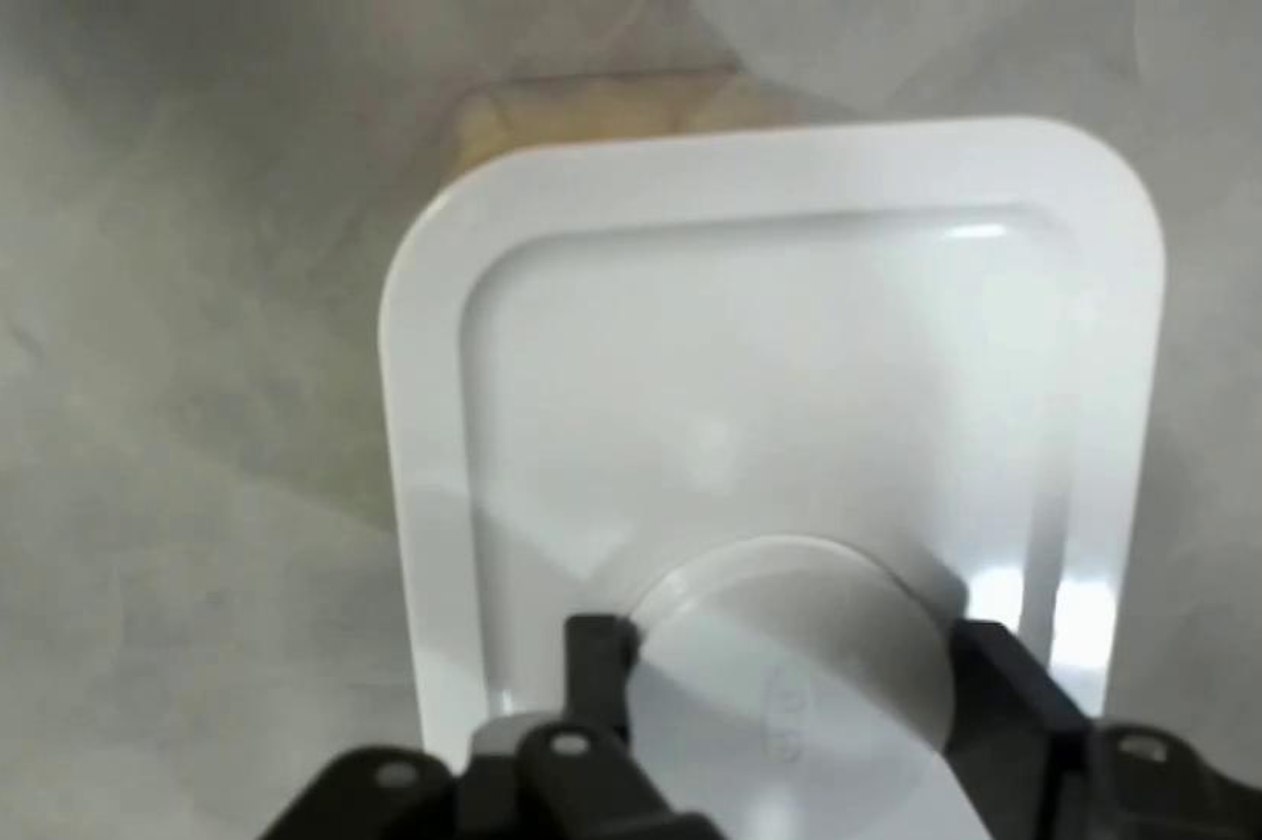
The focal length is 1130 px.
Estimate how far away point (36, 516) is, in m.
0.326
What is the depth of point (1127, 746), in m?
0.124
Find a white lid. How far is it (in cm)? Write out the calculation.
Location: (768, 348)
Edges: (399, 526), (1130, 526)
Size in pixels = 1130 - 399 = 731 px
Real size ~ 11.8 cm
Distance = focal length * real size / size in pixels = 1130 * 11.8 / 731 = 18.2 cm
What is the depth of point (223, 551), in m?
0.338
